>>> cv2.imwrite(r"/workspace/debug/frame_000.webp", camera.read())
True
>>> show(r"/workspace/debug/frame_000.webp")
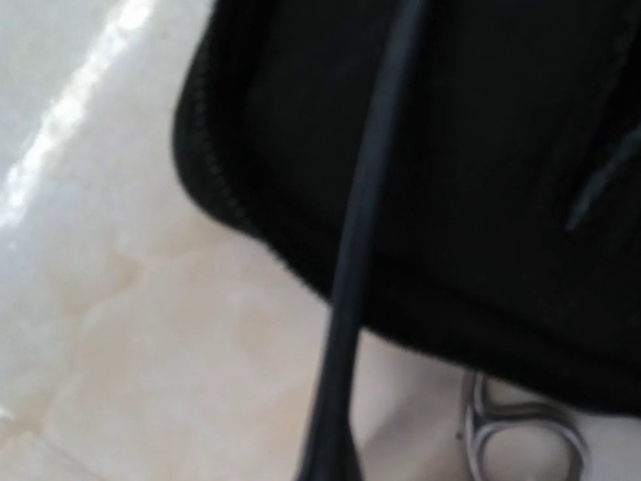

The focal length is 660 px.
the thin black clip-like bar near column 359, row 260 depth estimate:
8cm
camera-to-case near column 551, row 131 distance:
10cm
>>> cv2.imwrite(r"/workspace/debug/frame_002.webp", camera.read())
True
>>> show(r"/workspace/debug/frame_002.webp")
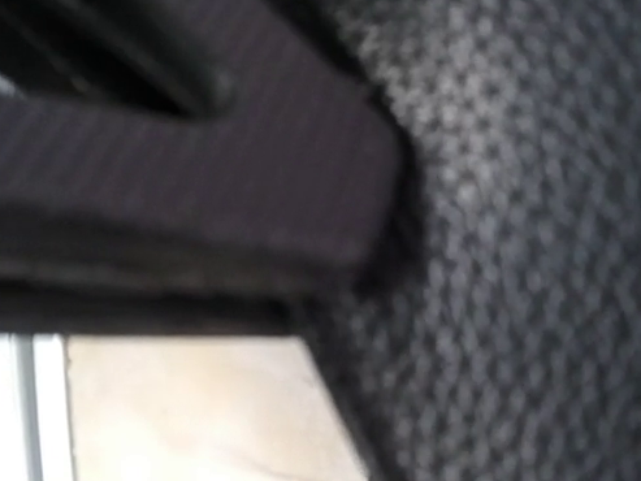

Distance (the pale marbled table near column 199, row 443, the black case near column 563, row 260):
9cm
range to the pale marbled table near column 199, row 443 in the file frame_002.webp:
12cm
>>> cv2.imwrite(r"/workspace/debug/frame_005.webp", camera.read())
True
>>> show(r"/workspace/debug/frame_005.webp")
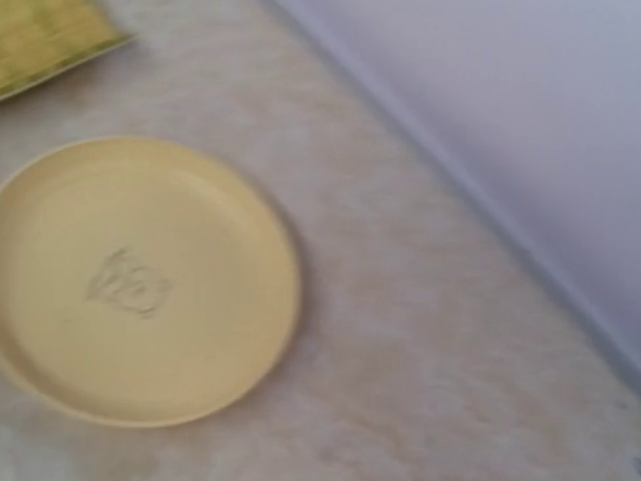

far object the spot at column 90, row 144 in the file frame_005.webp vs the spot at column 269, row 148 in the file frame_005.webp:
The spot at column 269, row 148 in the file frame_005.webp
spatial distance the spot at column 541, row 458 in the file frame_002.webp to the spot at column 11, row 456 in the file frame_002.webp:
14cm
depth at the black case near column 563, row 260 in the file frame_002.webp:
5cm
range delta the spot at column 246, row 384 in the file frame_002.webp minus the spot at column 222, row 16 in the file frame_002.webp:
6cm
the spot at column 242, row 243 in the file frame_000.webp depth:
12cm
